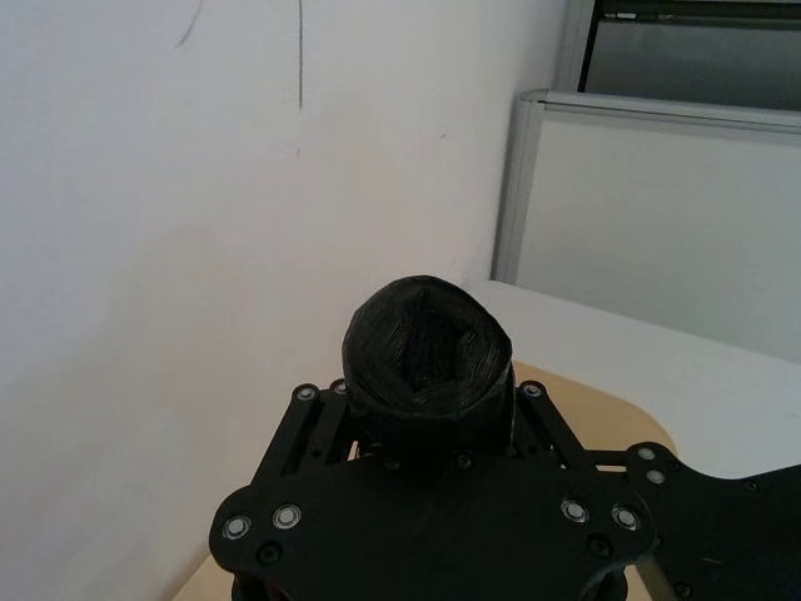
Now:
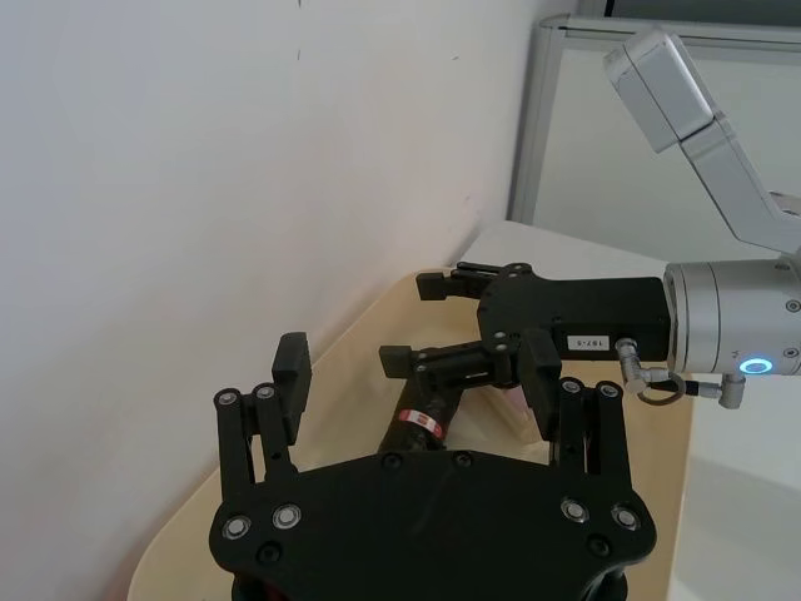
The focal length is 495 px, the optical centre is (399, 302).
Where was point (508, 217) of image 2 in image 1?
[492, 277]
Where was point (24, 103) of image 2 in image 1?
[36, 225]
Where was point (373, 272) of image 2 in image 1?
hidden
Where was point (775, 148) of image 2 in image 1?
[742, 216]
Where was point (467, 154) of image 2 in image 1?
[453, 222]
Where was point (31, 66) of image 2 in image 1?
[46, 192]
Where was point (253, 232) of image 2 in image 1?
[248, 319]
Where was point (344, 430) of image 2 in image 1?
hidden
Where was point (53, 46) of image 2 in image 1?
[67, 171]
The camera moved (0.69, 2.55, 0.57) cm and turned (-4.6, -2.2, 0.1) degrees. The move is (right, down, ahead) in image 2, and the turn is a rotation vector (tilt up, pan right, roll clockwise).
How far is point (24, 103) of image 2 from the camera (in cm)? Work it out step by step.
In image 1: (36, 225)
Lens distortion: small
Corrected for the turn = (36, 225) rotated by (4.6, 2.2, -0.1) degrees = (59, 187)
Shift in y = 187 - 103 = 84 px
Pixels from centre = 187 - 302 = -115 px
Depth = (focal length * move down - pixels from centre * move ahead) / shift = (495 * 2.55 - (-115) * 0.57) / 84 = (1262.25 - (-65.55)) / 84 = 1327.8 / 84 = 15.8 cm
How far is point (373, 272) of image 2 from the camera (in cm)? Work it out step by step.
In image 1: hidden, so can't triangulate
Estimated depth ≈ 40.9 cm
